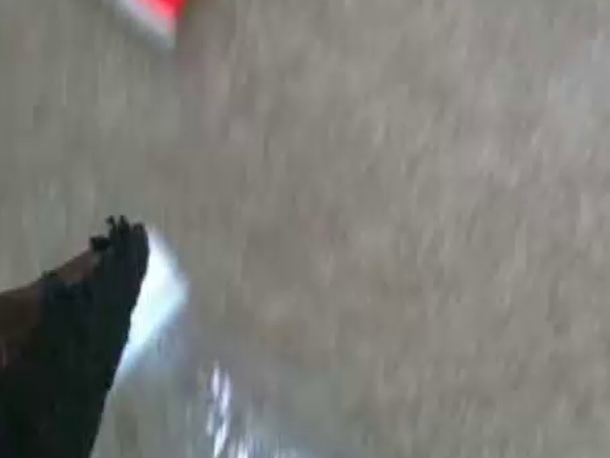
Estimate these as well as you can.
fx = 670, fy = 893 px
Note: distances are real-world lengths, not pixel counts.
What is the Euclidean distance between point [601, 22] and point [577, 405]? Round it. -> Roughly 0.13 m in a straight line.
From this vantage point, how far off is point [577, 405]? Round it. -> 0.26 m, roughly.
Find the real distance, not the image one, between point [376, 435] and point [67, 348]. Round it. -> That's roughly 0.15 m.
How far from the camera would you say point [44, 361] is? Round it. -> It's about 0.09 m away.
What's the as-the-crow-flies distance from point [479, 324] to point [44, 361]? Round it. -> Around 0.19 m, point to point.
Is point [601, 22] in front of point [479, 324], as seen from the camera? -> no
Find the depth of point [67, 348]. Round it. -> Looks like 0.10 m.
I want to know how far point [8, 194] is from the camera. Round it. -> Estimated at 0.21 m.
